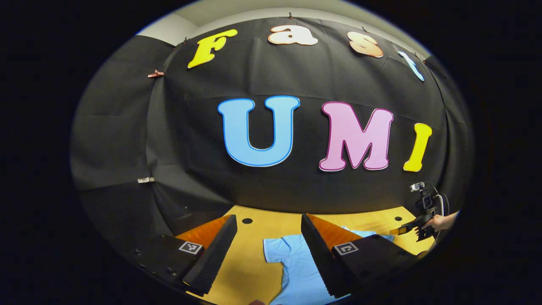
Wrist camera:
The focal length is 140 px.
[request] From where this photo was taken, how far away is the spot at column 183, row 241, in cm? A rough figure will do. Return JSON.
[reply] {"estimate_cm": 7}
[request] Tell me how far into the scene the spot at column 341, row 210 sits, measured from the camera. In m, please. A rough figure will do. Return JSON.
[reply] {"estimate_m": 0.59}
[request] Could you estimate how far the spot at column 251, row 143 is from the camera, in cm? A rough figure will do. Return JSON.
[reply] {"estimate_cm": 53}
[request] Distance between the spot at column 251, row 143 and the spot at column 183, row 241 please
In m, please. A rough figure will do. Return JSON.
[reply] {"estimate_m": 0.48}
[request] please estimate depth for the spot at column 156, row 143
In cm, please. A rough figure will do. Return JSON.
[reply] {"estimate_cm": 58}
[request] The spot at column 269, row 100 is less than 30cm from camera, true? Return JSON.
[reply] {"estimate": false}
